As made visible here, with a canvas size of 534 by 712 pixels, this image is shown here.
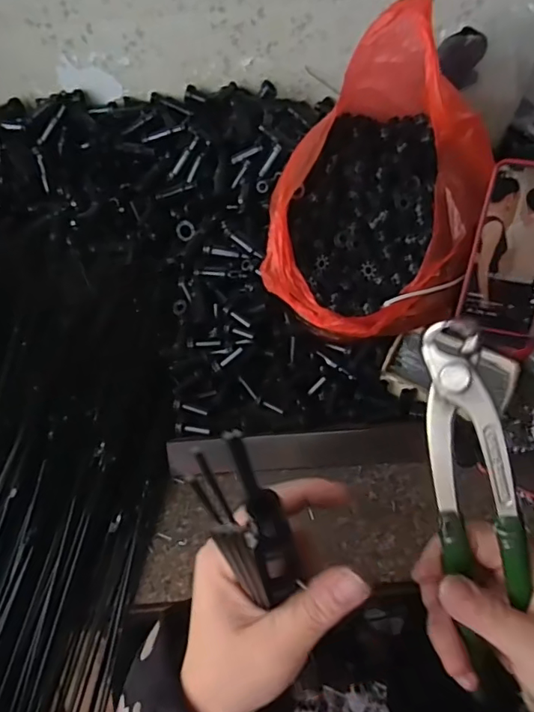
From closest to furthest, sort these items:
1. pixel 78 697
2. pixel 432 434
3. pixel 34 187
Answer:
pixel 432 434 < pixel 78 697 < pixel 34 187

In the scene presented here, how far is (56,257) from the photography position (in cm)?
63.7

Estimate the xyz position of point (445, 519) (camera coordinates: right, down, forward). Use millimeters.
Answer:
(87, 81, 250)

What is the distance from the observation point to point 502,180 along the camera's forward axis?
1.707ft

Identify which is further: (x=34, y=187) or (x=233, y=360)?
(x=34, y=187)

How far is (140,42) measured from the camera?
715 mm

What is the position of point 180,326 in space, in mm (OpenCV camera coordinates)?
(-98, -31, 583)

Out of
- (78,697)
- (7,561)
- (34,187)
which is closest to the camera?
(78,697)

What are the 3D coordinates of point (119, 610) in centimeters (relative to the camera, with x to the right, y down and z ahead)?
(-13.1, 22.6, 44.0)

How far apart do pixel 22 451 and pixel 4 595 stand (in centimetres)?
13.2

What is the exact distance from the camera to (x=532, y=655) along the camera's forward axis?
0.224 meters

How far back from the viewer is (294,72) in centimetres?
75.9

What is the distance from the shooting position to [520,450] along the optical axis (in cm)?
51.1

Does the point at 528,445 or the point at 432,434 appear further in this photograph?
the point at 528,445

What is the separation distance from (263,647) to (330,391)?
1.183 feet

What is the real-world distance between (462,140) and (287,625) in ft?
1.661

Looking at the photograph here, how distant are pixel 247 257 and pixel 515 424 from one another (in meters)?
0.343

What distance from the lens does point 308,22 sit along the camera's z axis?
2.345 feet

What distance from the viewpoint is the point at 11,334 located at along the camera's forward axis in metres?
0.564

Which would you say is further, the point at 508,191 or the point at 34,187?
the point at 34,187

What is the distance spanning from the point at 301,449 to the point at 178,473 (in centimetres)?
12.6

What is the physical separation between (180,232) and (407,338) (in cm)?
30.6

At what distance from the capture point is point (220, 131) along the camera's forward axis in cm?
70.9
